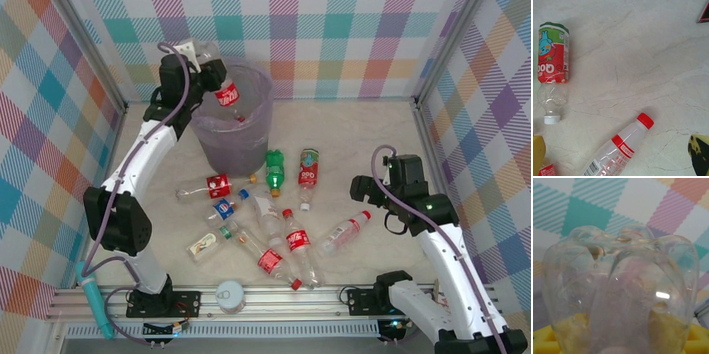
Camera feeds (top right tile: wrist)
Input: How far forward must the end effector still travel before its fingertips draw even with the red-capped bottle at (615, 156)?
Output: 9.2 cm
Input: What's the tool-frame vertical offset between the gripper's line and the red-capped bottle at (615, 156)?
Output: Down by 12.8 cm
